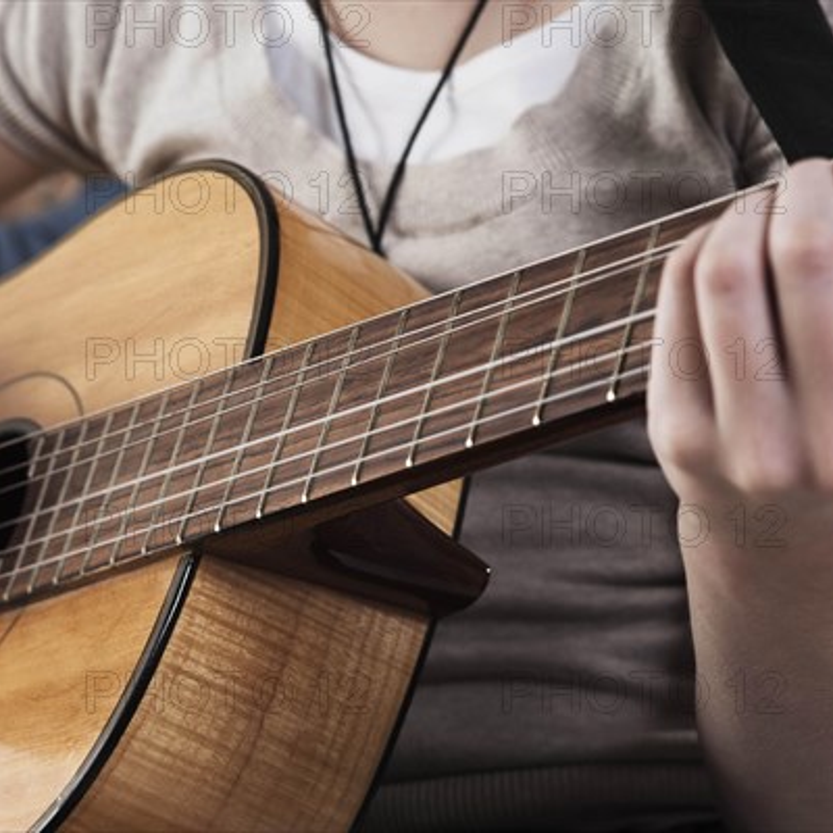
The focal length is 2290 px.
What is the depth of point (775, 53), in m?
0.711
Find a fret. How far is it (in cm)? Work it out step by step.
Position in the image: (634, 313)
Edge pixels: (609, 400), (657, 223)
Size in pixels = √((657 - 609)² + (400 - 223)²) = 183 px
True size ≈ 4.7 cm
Distance from the camera = focal length × true size / size in pixels = 2290 × 4.7 / 183 = 58.8 cm
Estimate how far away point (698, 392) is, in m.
0.558
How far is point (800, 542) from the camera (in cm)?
60.9
